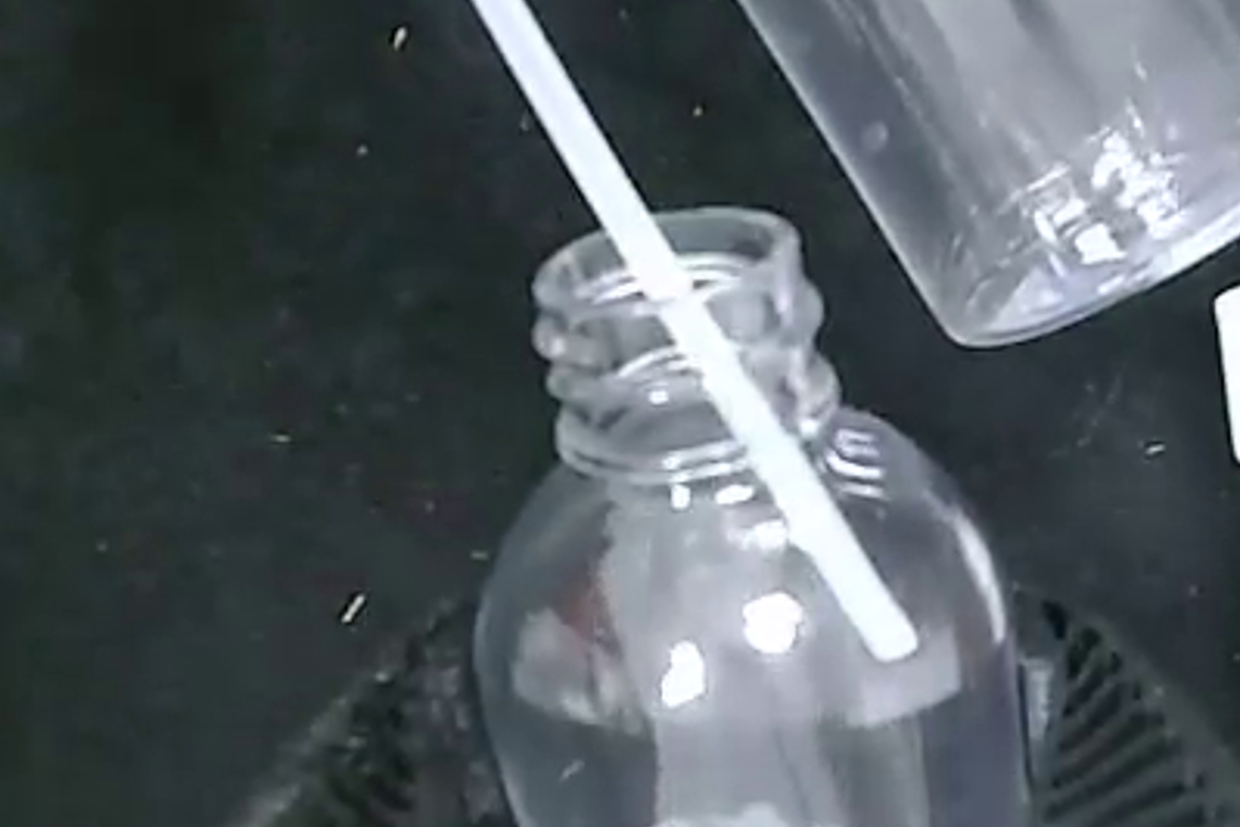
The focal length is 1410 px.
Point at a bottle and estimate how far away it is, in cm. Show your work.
Pixel: (772, 819)
Edges: (483, 716), (1017, 716)
Apparent size = 1017 − 483 = 534 px
True size ≈ 4.5 cm
Depth = focal length × true size / apparent size = 1410 × 4.5 / 534 = 11.9 cm
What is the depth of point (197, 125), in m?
0.138
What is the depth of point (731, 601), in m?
0.111
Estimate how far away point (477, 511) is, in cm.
14.7
